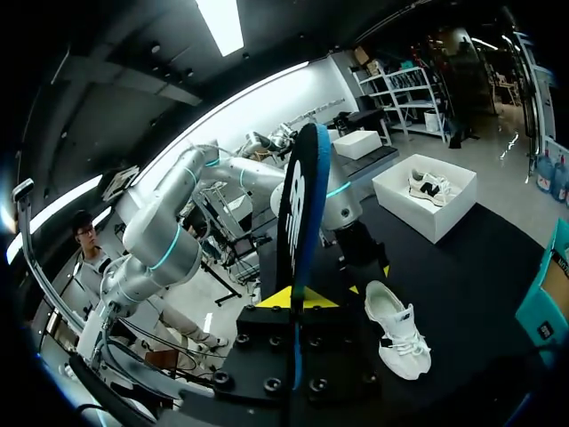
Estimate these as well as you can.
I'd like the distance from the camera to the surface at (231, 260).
6.7 feet

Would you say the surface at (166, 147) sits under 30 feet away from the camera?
Yes

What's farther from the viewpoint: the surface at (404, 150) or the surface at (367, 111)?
The surface at (367, 111)

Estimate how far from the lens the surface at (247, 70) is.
11.0 feet

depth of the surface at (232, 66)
10.5 feet

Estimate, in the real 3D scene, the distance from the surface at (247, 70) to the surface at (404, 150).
13.1 feet

